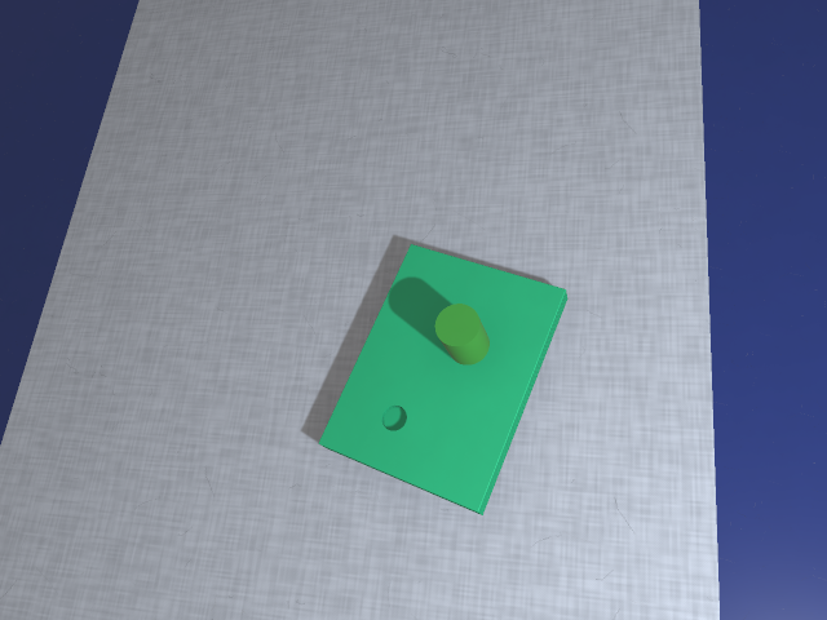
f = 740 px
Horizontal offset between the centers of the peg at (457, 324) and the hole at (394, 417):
3.5 inches
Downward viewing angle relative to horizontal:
63 deg
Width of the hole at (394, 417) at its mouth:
0.9 inches
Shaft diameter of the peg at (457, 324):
1.5 inches
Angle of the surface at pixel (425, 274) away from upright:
90 deg
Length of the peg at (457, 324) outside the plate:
1.9 inches
